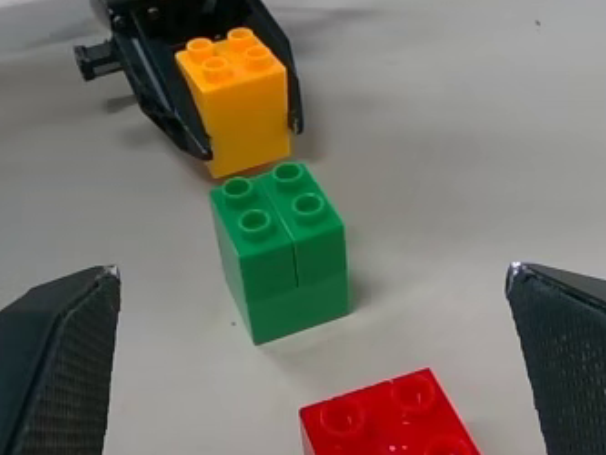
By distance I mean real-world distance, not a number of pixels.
<question>How far is the spot at pixel column 379, row 335 to the spot at pixel column 304, row 417?</question>
<answer>2.6 inches.</answer>
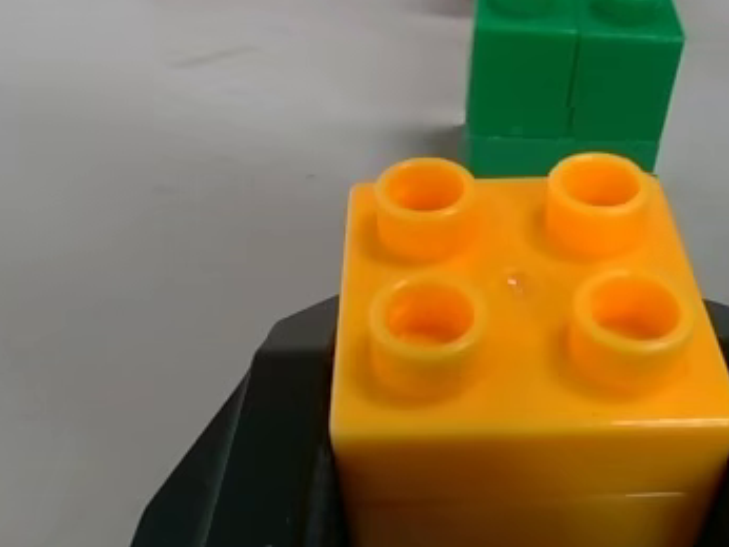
<question>How far is the spot at pixel column 569, row 15 to the spot at pixel column 523, row 3?</question>
<answer>0.3 inches.</answer>
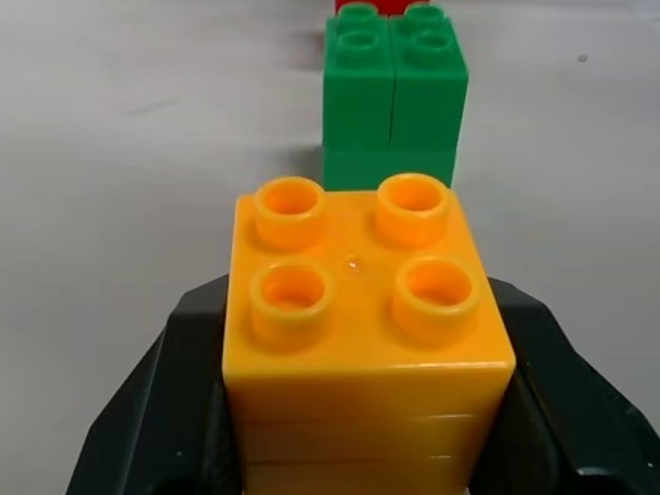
<question>How far is the spot at pixel column 214, row 105 to the spot at pixel column 407, row 27?</question>
<answer>2.7 inches.</answer>
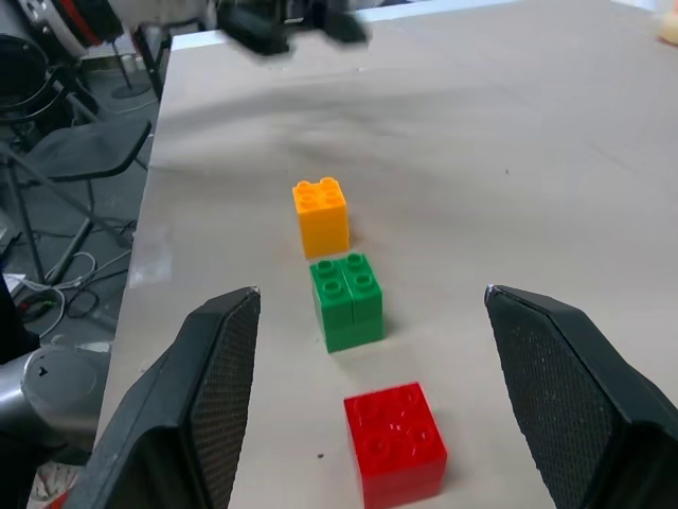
<question>How far is the spot at pixel column 196, row 338 to the spot at pixel column 150, row 300?</question>
<answer>8.0 inches.</answer>
